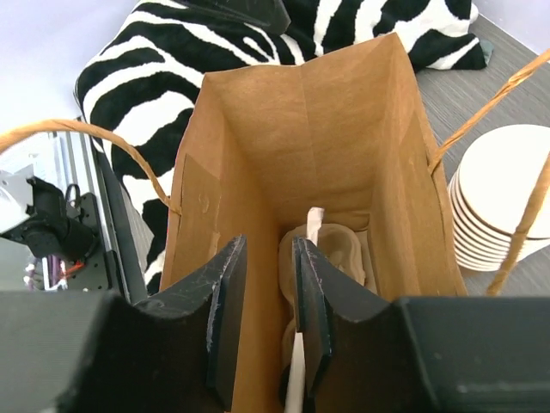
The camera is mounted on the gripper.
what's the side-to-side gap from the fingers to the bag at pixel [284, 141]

0.008 m to the right

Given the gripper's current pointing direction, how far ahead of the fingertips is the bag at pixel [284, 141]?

0.129 m

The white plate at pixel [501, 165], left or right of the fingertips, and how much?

0.166 m to the right

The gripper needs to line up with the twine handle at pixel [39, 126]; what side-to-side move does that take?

0.070 m to the left

